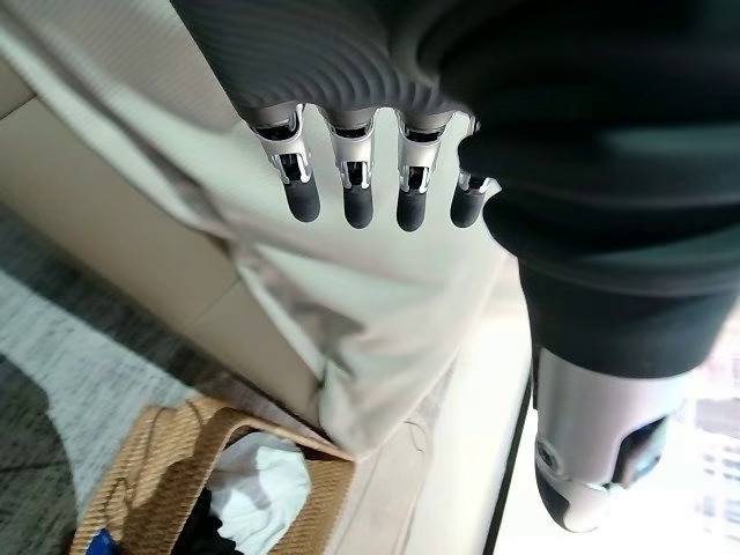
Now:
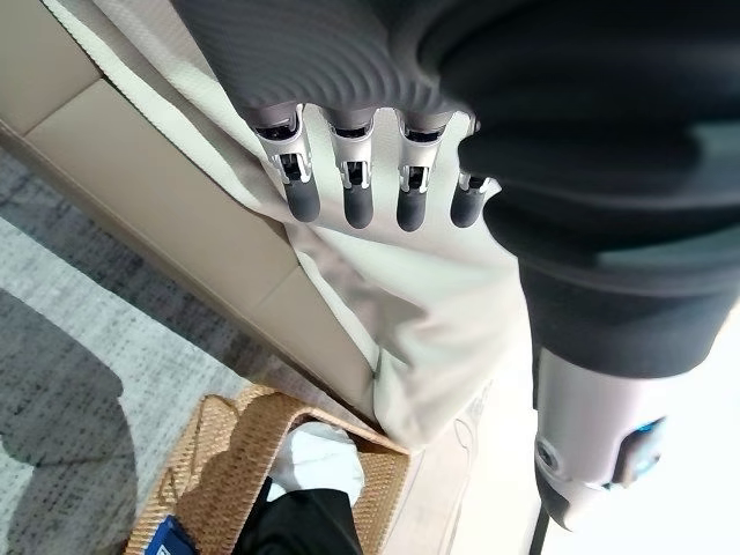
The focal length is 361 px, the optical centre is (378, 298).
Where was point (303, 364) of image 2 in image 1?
[246, 376]
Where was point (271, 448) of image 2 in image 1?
[207, 461]
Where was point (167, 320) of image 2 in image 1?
[107, 330]
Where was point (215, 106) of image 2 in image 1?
[151, 128]
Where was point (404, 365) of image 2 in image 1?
[347, 376]
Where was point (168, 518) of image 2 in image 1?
[101, 532]
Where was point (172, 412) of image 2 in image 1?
[112, 424]
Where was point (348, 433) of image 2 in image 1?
[293, 442]
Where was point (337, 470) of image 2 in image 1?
[282, 478]
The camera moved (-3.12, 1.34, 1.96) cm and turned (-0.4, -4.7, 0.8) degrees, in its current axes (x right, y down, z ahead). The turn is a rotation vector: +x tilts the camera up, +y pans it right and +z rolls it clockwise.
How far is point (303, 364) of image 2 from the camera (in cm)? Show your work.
Same point in image 1: (246, 376)
Lens distortion: small
With the camera's turn undone = (246, 376) rotated by (0.4, 4.7, -0.8) degrees = (280, 373)
Parallax in x = 280 - 303 = -23 px
Pixels from centre = 280 - 378 = -98 px
Depth = (focal length * move right - pixels from centre * move ahead) / parallax = (361 * (-3.12) - (-98) * 1.96) / (-23) = (-1126.32 - (-192.08)) / (-23) = -934.24 / (-23) = 40.6 cm
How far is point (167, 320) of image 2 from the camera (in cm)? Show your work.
Same point in image 1: (107, 330)
Lens distortion: small
With the camera's turn undone = (107, 330) rotated by (0.4, 4.7, -0.8) degrees = (151, 329)
Parallax in x = 151 - 167 = -16 px
Pixels from centre = 151 - 378 = -227 px
Depth = (focal length * move right - pixels from centre * move ahead) / parallax = (361 * (-3.12) - (-227) * 1.96) / (-16) = (-1126.32 - (-444.92)) / (-16) = -681.4 / (-16) = 42.6 cm
